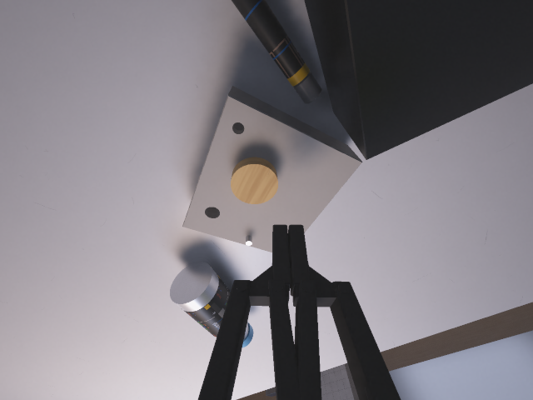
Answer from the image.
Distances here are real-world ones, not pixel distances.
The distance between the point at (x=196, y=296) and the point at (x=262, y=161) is 142 millimetres.
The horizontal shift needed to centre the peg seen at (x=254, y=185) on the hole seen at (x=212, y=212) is 41 millimetres.
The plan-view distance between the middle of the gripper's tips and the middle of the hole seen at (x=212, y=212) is 50 millimetres.
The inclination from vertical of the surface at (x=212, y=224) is 90°.
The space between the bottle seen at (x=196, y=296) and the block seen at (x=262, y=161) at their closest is 58 millimetres.
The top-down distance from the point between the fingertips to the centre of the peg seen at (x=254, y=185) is 24 millimetres.
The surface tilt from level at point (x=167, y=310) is 0°.
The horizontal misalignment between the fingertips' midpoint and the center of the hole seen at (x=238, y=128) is 54 millimetres.
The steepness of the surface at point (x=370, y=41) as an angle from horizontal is 19°.
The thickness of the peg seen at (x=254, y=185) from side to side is 29 millimetres.
